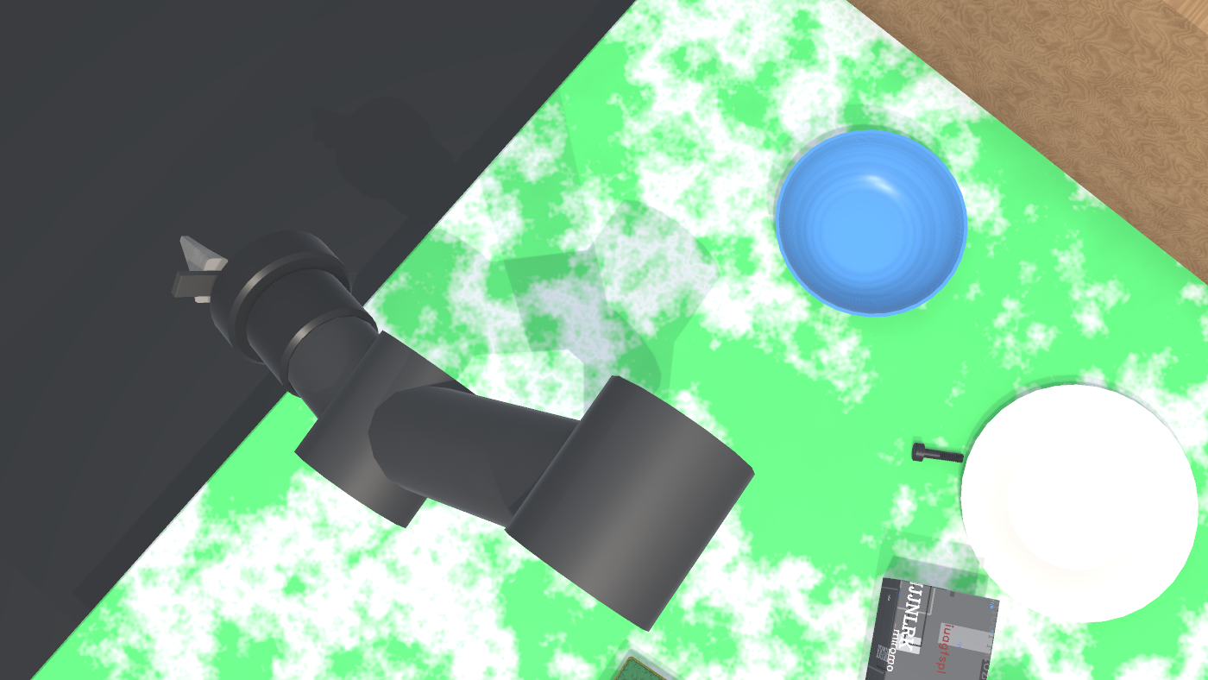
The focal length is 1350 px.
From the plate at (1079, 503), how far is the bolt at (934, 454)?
12.8 centimeters.
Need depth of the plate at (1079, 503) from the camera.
111.6 centimeters.
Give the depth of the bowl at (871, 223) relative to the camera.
115.3 centimeters.
